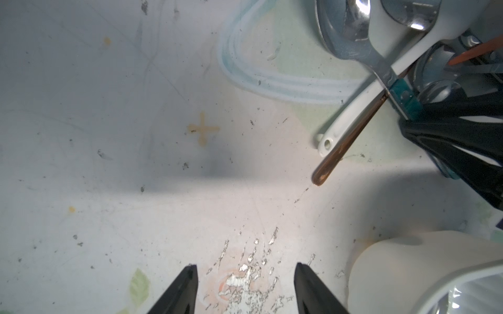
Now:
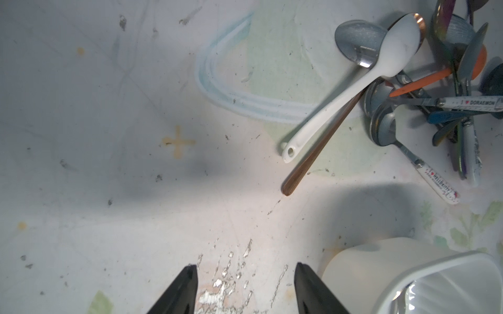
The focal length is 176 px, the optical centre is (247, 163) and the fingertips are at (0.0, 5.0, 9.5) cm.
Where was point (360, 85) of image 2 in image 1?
[412, 55]
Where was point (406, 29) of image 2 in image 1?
out of view
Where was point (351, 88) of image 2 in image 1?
[401, 60]
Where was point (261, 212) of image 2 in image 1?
[288, 200]
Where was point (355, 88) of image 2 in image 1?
[406, 59]
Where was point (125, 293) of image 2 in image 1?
[159, 271]
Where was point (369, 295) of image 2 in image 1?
[408, 293]
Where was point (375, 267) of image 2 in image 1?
[416, 263]
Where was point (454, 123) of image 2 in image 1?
out of view
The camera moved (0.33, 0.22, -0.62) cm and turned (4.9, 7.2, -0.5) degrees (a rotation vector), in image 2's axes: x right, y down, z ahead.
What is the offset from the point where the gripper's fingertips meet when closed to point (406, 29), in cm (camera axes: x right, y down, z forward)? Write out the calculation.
In image 1: out of view, so can't triangulate
Depth ≈ 16.0 cm
Right of the camera ≈ 14.5 cm
Down from the camera ≈ -11.5 cm
Offset = (right, down, depth) − fingertips = (14.5, -11.5, 16.0) − (0.0, 5.0, 9.5) = (14.5, -16.5, 6.5) cm
Between the fingers? no
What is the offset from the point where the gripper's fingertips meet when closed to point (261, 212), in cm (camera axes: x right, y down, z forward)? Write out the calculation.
In image 1: (288, 200)
Lens distortion: small
Corrected for the turn = (288, 200) rotated by (-4.9, -7.2, 0.5) degrees = (265, 215)
Shift in x = 265 − 261 = 4 px, too small to triangulate
Depth ≈ 16.0 cm
Right of the camera ≈ 1.3 cm
Down from the camera ≈ 4.1 cm
Offset = (right, down, depth) − fingertips = (1.3, 4.1, 16.0) − (0.0, 5.0, 9.5) = (1.3, -0.9, 6.5) cm
Between the fingers? no
